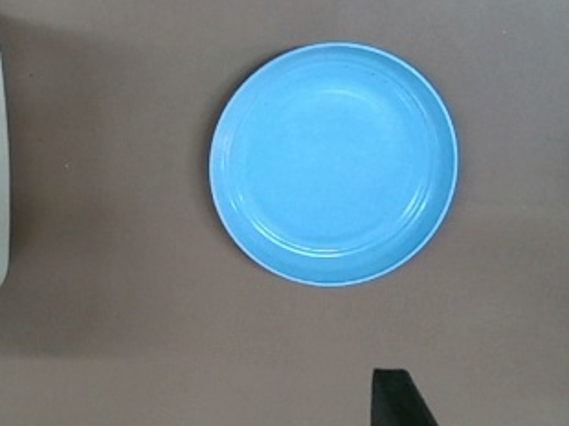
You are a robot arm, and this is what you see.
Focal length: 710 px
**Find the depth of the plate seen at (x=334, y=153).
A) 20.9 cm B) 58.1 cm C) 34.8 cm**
B)

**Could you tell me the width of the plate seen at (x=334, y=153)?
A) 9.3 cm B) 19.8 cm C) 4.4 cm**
B)

